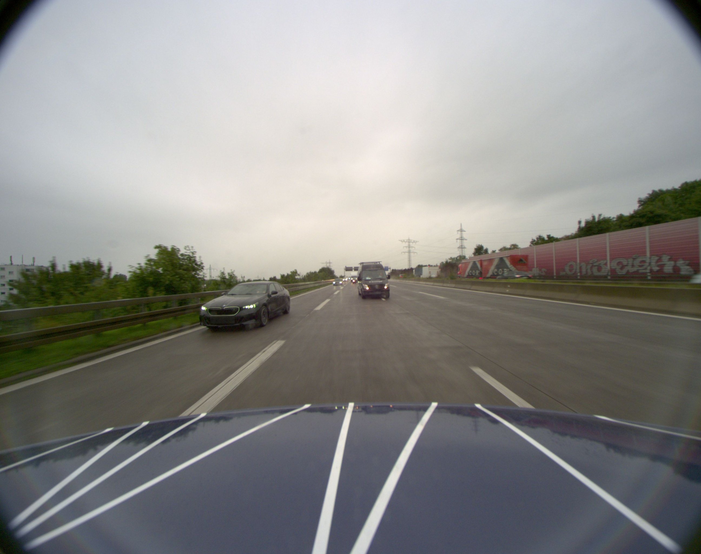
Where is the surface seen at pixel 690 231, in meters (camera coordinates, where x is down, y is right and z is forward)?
(-4.40, 31.13, 22.62)

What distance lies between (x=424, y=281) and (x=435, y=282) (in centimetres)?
489

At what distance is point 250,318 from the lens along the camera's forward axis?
7674 millimetres

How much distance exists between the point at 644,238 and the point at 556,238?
16566 mm

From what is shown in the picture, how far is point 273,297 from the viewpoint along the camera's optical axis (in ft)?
30.3

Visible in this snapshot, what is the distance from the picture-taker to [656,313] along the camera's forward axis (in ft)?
28.3

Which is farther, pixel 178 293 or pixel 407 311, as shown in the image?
pixel 178 293

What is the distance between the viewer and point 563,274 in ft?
120

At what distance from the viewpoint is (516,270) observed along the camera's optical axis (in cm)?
3345

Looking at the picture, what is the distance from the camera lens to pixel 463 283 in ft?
79.0

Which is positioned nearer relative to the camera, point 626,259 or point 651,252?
point 651,252

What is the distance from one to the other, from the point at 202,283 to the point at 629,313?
2188 cm

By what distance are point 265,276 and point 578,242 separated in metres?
73.0

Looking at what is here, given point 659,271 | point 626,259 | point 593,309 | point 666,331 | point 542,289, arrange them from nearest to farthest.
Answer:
point 666,331 < point 593,309 < point 542,289 < point 659,271 < point 626,259

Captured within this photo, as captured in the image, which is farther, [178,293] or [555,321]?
[178,293]

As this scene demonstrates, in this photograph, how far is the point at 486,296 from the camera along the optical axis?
16394mm

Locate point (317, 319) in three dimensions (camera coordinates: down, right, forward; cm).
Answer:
(161, -142, 1009)

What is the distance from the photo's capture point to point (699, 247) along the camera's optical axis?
2205 cm

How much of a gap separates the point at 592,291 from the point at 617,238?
27621mm

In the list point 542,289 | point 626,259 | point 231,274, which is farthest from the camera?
point 626,259

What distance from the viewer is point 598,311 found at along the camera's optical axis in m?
9.48

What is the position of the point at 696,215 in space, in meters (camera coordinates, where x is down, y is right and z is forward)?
(-6.79, 36.63, 26.14)

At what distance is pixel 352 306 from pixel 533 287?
1094 centimetres
